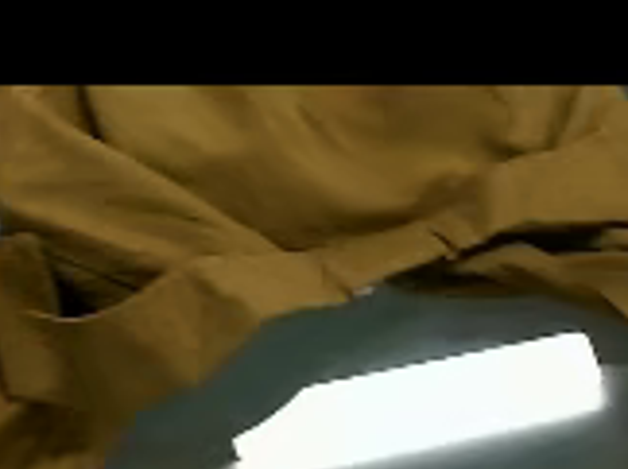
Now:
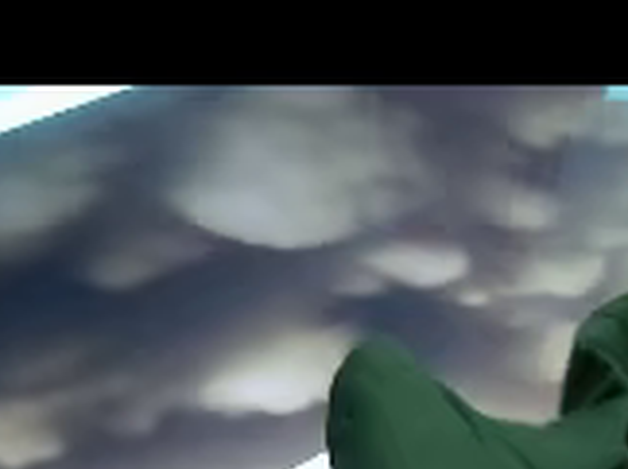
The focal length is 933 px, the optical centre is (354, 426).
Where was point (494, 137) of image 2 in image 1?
out of view
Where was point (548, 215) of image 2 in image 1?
out of view
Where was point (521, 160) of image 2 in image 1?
out of view
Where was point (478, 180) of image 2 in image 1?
out of view
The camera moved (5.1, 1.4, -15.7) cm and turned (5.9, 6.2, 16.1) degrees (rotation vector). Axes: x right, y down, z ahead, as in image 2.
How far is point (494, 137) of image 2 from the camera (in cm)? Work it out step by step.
In image 1: out of view, so can't triangulate
Depth ≈ 65.0 cm
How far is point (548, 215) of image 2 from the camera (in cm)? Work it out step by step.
In image 1: out of view, so can't triangulate
Depth ≈ 66.8 cm
